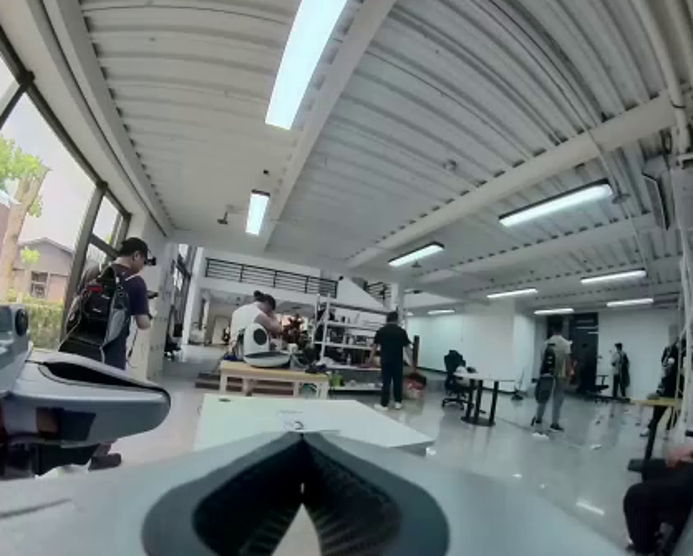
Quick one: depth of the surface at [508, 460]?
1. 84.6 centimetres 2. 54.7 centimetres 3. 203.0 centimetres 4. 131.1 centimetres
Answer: 3
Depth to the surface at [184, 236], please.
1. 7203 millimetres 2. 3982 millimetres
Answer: 2
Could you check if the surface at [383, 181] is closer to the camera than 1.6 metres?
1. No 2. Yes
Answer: 1
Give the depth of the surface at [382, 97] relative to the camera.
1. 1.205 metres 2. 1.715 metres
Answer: 2
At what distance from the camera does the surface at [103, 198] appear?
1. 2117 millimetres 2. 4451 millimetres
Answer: 1
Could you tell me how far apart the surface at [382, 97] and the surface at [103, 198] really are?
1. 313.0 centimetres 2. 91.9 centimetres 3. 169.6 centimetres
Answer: 1
